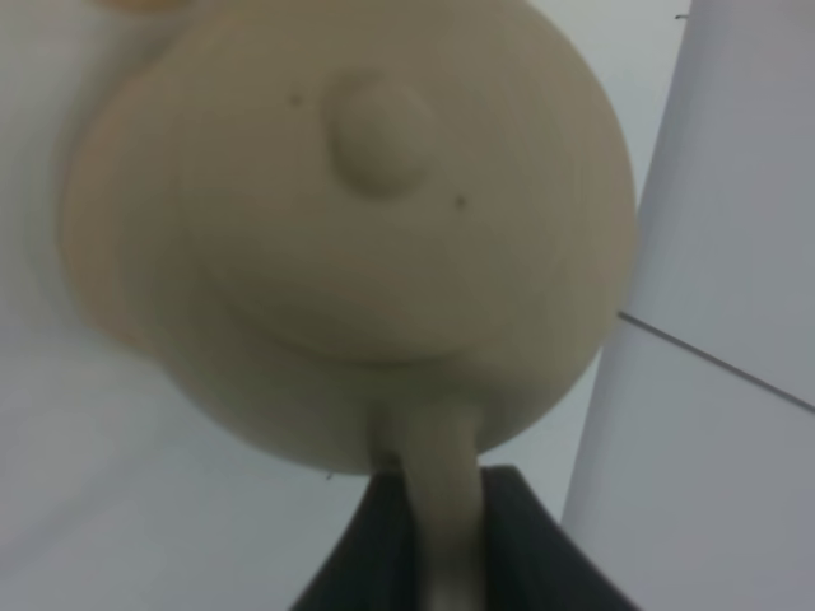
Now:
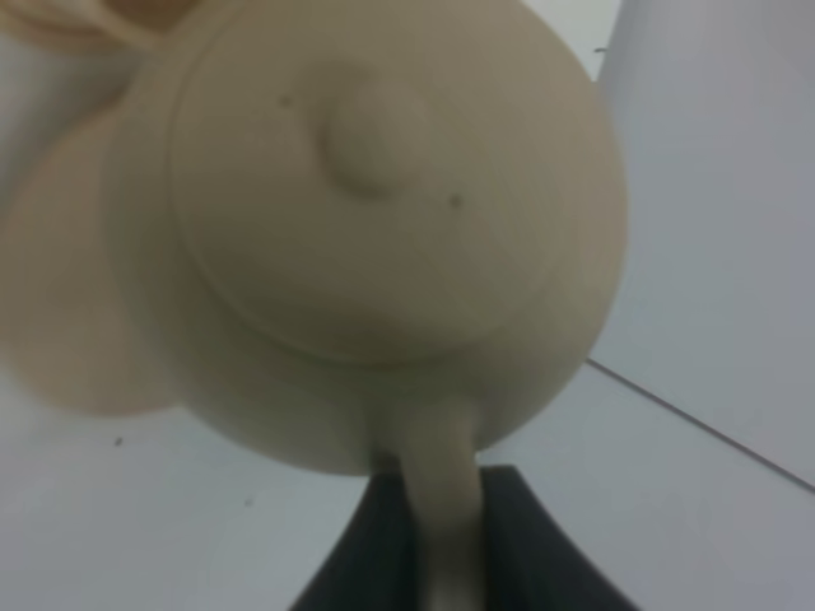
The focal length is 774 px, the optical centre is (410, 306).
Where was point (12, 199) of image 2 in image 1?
[78, 162]
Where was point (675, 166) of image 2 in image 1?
[764, 138]
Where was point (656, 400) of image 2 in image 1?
[760, 390]
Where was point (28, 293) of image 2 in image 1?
[96, 250]
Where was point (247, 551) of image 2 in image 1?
[329, 534]
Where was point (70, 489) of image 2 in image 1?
[148, 451]
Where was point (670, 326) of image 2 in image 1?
[770, 309]
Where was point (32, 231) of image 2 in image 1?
[97, 191]
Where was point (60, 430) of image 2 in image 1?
[135, 391]
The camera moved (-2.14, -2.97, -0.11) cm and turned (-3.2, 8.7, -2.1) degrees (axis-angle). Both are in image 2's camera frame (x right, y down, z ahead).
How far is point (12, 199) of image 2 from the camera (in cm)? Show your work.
Match in image 1: (78, 162)
Lens distortion: small
With the camera's turn undone = (78, 162) rotated by (3.2, -8.7, 2.1) degrees = (-71, 87)
Shift in y = 87 - 199 = -112 px
Pixels from centre = 87 - 306 = -219 px
Depth = (focal length * move down - pixels from centre * move ahead) / shift = (774 * (-2.97) - (-219) * (-0.11)) / (-112) = (-2298.78 - 24.09) / (-112) = -2322.87 / (-112) = 20.7 cm
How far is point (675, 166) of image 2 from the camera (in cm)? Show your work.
Match in image 1: (764, 138)
Lens distortion: small
With the camera's turn undone = (764, 138) rotated by (3.2, -8.7, 2.1) degrees = (640, 113)
Shift in y = 113 - 166 = -53 px
Pixels from centre = 113 - 306 = -193 px
Depth = (focal length * move down - pixels from centre * move ahead) / shift = (774 * (-2.97) - (-193) * (-0.11)) / (-53) = (-2298.78 - 21.23) / (-53) = -2320.01 / (-53) = 43.8 cm
